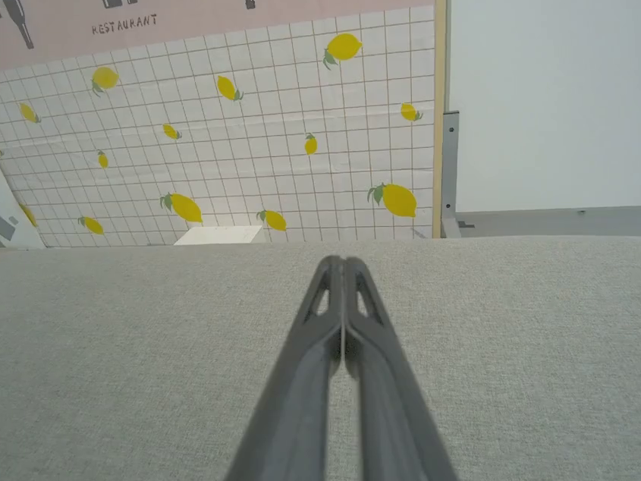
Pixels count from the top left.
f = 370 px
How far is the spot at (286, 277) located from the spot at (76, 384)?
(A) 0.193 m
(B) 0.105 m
A
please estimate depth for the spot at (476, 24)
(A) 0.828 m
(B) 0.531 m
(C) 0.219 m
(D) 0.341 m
A
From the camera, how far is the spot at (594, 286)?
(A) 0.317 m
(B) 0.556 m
A
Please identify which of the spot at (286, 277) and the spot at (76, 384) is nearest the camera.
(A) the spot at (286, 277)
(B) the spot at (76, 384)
B
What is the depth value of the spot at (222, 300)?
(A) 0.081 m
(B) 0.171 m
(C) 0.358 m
C
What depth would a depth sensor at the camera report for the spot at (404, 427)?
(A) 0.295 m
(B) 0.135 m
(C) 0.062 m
C
